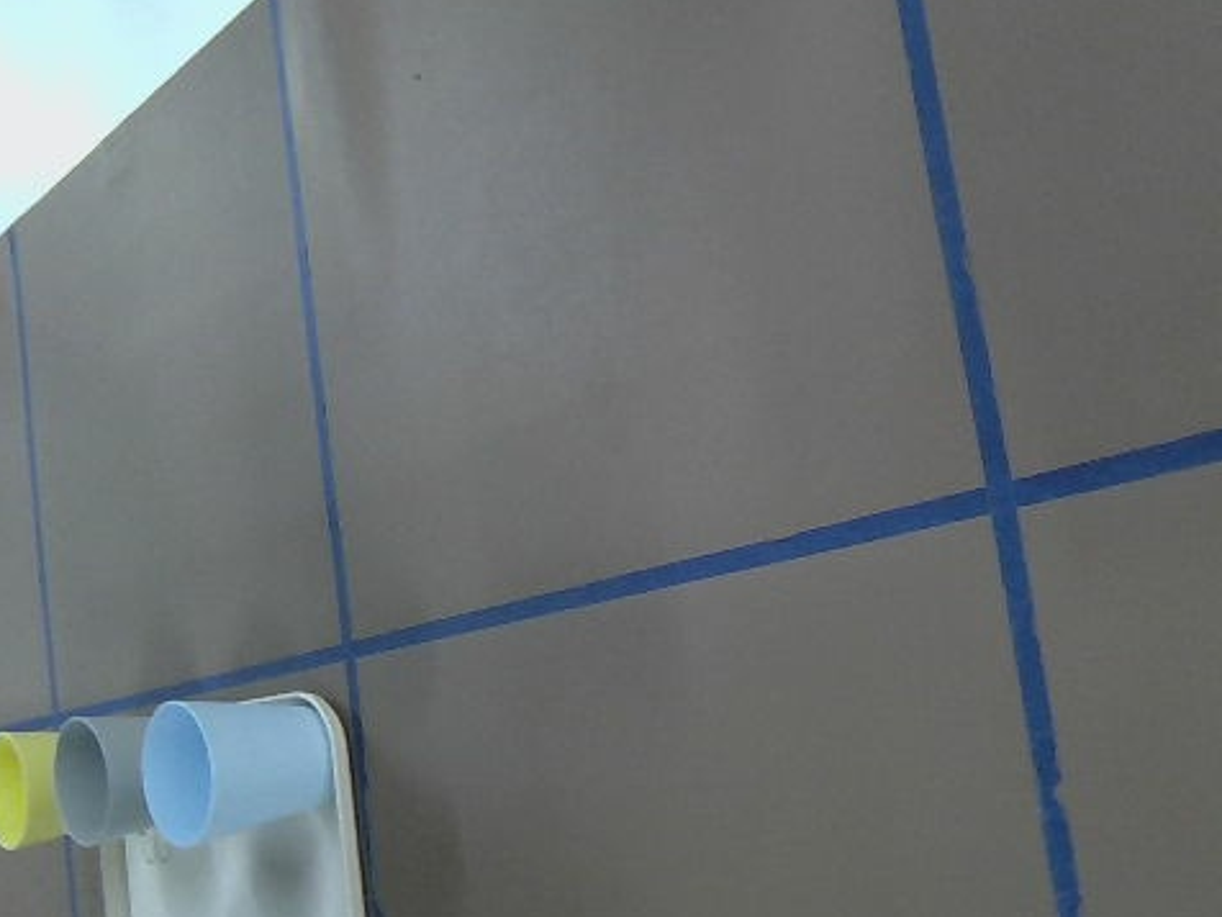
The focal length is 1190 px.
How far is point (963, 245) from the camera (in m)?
0.420
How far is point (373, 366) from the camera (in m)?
0.647
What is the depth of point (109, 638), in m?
0.864
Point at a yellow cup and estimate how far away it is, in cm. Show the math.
Location: (16, 764)
Edges: (18, 734), (25, 847)
Size in pixels = √((25 - 18)² + (847 - 734)²) = 113 px
Physical size ≈ 7.4 cm
Depth = focal length · physical size / size in pixels = 1190 · 7.4 / 113 = 77.9 cm
